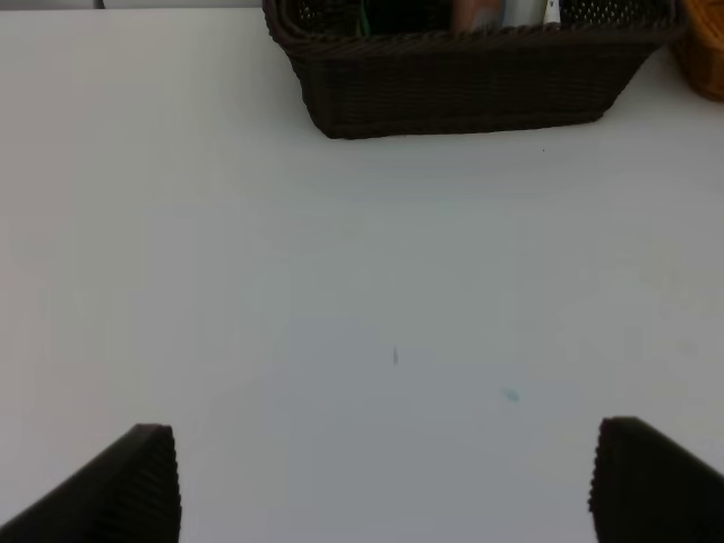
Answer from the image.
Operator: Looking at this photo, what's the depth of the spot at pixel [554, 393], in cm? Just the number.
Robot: 41.5
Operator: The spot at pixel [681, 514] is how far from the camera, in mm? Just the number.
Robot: 93
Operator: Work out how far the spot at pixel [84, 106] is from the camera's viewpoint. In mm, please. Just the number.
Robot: 534
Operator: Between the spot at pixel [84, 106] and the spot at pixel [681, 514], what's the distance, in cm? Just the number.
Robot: 53.8
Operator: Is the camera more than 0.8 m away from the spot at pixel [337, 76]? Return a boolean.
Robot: false
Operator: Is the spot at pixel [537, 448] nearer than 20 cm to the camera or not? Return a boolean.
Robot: false
